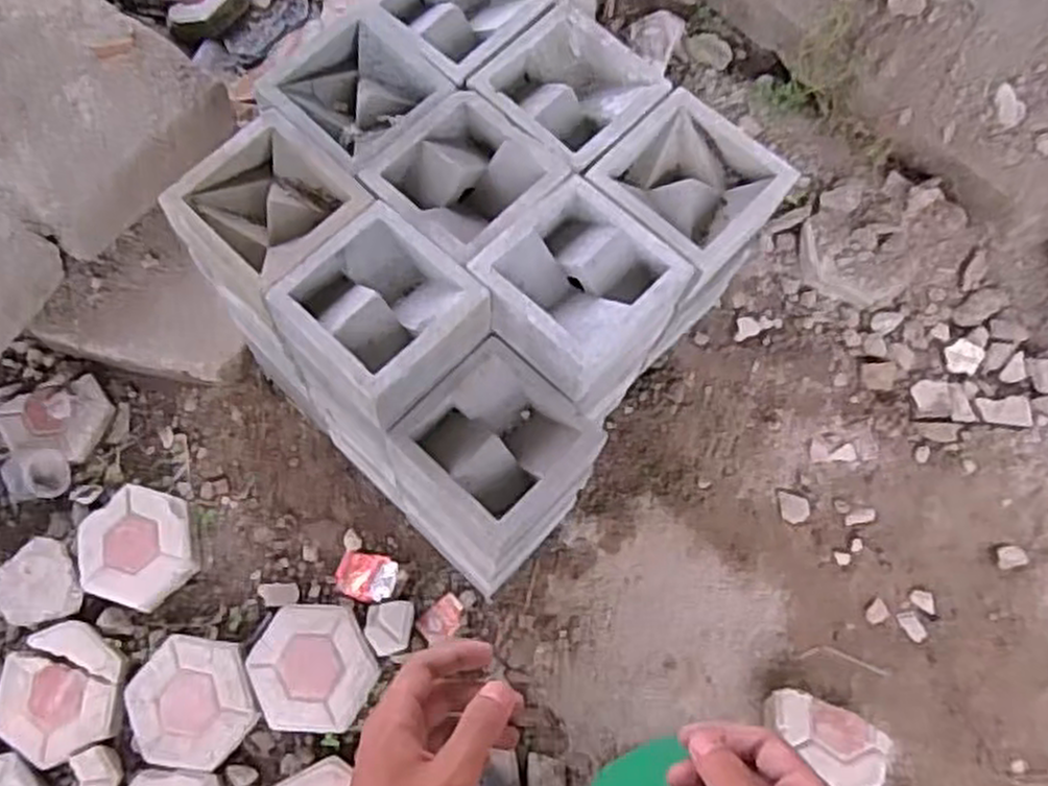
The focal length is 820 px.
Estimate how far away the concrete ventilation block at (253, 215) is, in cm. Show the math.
Edge pixels: (314, 148), (202, 272)
Actual size ≈ 22.0 cm
Size in pixels = √((314 − 202)² + (272 − 148)²) = 167 px
Distance = focal length × actual size / size in pixels = 820 × 22.0 / 167 = 108.0 cm
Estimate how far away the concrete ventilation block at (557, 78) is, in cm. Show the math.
Edge pixels: (517, 39), (629, 129)
Actual size ≈ 19.5 cm
Size in pixels = √((629 − 517)² + (129 − 39)²) = 144 px
Distance = focal length × actual size / size in pixels = 820 × 19.5 / 144 = 111.0 cm
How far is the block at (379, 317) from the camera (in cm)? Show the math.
Edge pixels: (307, 381), (443, 252)
Actual size ≈ 23.3 cm
Size in pixels = √((443 − 307)² + (381 − 252)²) = 187 px
Distance = focal length × actual size / size in pixels = 820 × 23.3 / 187 = 102.2 cm
